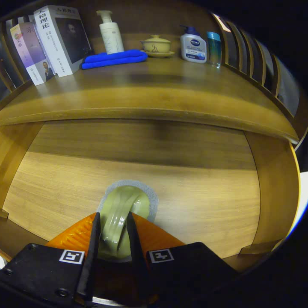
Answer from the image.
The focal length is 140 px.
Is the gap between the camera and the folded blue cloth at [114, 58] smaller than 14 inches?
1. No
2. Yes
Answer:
2.
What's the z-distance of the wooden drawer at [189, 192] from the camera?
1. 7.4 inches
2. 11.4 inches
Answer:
1.
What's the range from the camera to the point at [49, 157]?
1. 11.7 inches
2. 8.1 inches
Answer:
2.
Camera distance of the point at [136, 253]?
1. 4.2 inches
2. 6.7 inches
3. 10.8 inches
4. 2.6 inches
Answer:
4.
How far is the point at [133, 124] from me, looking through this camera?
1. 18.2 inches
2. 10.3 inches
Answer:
2.
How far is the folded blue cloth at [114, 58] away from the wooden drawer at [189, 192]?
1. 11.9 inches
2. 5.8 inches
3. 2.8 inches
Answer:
1.
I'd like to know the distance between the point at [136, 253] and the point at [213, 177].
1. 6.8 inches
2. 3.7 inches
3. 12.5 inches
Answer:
1.
